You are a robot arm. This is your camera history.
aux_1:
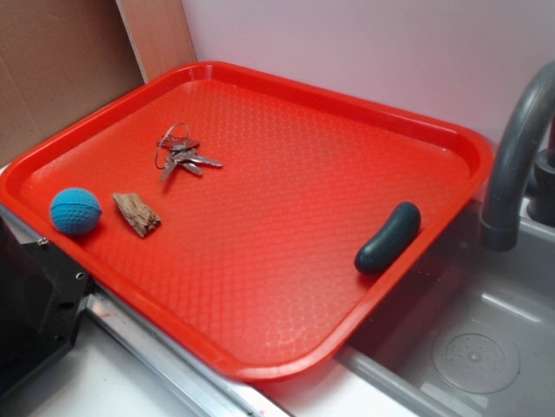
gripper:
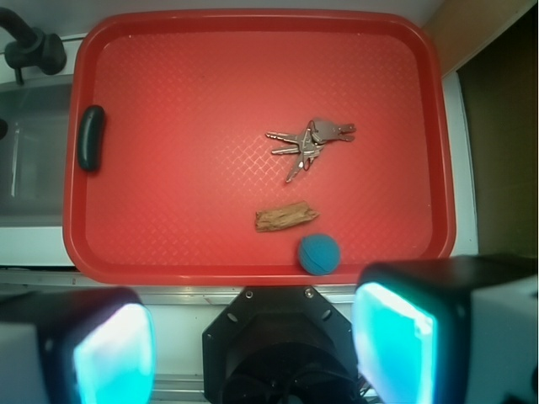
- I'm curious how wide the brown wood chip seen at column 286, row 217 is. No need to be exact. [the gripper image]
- Approx. 23 millimetres.
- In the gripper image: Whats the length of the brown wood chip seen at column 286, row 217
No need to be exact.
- Approx. 63 millimetres.
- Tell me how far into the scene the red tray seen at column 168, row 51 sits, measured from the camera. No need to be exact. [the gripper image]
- Approx. 307 millimetres.
